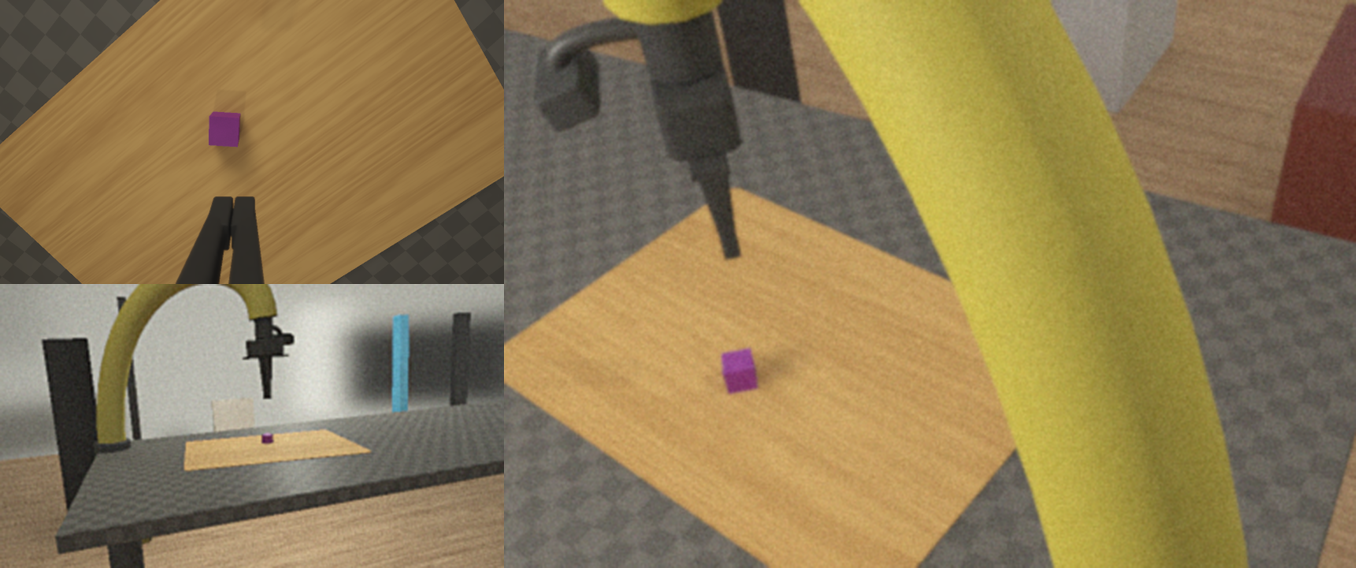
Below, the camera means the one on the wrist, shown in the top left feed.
L/R of the block w.r.t. gripper: left
vertical fingertip jog to the block in wrist frame: 1.7cm up
remaining stroke from fingertips to the block: 9.0cm
